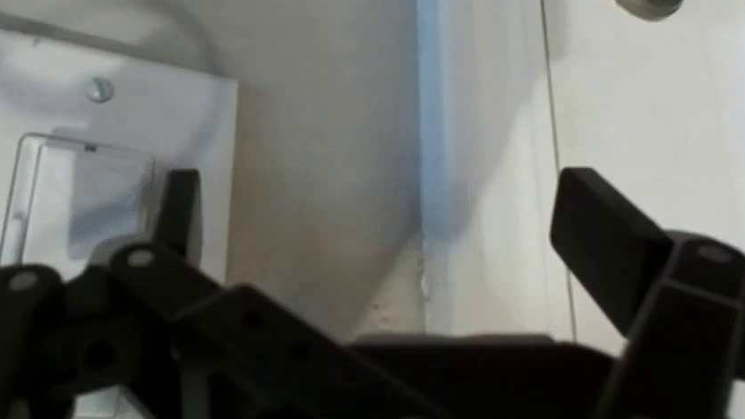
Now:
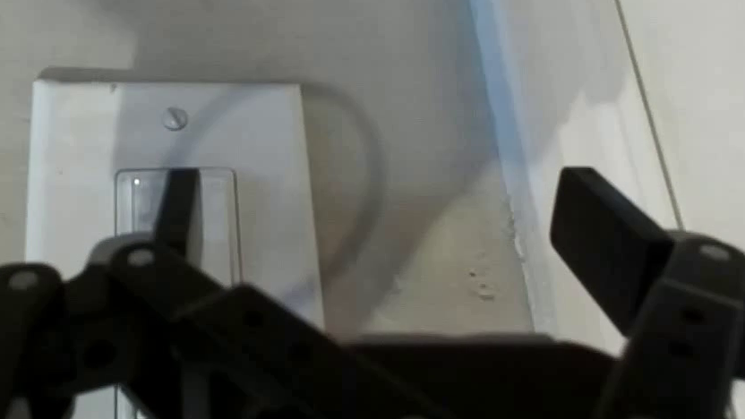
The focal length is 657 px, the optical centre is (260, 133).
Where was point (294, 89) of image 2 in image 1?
[231, 85]
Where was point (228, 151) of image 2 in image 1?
[151, 136]
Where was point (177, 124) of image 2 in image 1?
[101, 97]
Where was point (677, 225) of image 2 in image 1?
[568, 290]
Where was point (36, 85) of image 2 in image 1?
out of view
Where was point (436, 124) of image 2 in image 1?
[365, 150]
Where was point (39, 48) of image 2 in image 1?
out of view
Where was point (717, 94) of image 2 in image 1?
[619, 173]
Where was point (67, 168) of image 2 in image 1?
out of view
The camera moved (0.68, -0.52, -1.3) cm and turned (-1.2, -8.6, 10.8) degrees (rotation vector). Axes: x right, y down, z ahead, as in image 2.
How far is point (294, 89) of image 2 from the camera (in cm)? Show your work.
In image 1: (231, 85)
Lens distortion: small
With the camera's turn undone = (231, 85) rotated by (1.2, 8.6, -10.8) degrees = (319, 68)
Parallax in x = 319 - 294 = 25 px
Pixels from centre = 319 - 260 = 59 px
Depth = (focal length × move right - pixels from centre × move ahead) / parallax = (657 × 0.68 - 59 × (-1.3)) / 25 = (446.76 - (-76.7)) / 25 = 523.46 / 25 = 20.9 cm
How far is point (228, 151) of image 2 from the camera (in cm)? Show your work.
In image 1: (151, 136)
Lens distortion: small
With the camera's turn undone = (151, 136) rotated by (1.2, 8.6, -10.8) degrees = (251, 133)
Parallax in x = 251 - 228 = 23 px
Pixels from centre = 251 - 260 = -9 px
Depth = (focal length × move right - pixels from centre × move ahead) / parallax = (657 × 0.68 - (-9) × (-1.3)) / 23 = (446.76 - 11.7) / 23 = 435.06 / 23 = 18.9 cm
